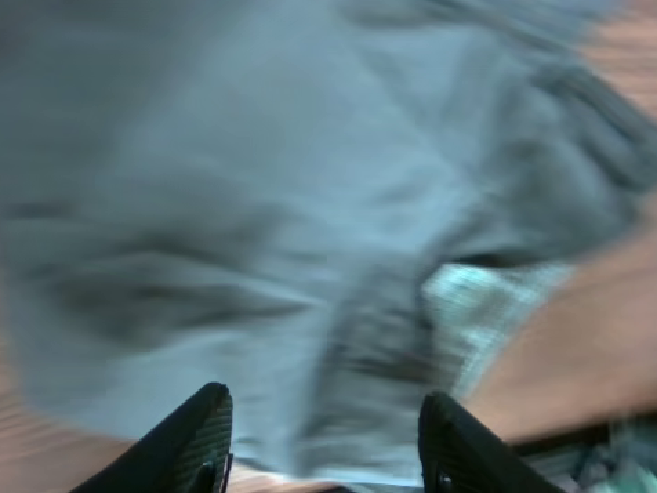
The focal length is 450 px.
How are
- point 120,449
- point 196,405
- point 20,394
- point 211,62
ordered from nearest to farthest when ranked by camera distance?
point 196,405, point 211,62, point 20,394, point 120,449

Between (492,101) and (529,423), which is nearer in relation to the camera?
(492,101)

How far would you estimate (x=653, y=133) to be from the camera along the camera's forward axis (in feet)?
0.817

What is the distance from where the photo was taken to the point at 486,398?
1.250 ft

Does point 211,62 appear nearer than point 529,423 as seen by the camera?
Yes

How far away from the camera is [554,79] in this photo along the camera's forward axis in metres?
0.234

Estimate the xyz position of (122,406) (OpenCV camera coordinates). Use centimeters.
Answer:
(-12.8, 9.9, 27.6)

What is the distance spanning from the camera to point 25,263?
22.1cm

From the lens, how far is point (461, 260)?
0.275 m

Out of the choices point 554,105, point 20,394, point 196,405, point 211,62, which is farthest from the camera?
point 20,394

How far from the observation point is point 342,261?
261 millimetres

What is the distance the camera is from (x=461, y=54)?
0.217 meters

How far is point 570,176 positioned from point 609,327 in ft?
0.596

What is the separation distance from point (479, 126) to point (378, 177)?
0.200ft

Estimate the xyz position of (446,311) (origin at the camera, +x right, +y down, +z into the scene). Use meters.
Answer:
(0.074, 0.041, 0.283)

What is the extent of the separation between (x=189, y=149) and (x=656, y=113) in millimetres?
267

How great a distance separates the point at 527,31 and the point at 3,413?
0.363 metres

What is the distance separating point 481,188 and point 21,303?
25.7cm

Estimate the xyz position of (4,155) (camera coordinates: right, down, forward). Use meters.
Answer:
(-0.140, -0.040, 0.193)

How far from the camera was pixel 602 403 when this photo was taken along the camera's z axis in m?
0.434

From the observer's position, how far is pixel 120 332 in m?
0.250

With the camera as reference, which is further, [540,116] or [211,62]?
[540,116]

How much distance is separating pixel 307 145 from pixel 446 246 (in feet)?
0.351
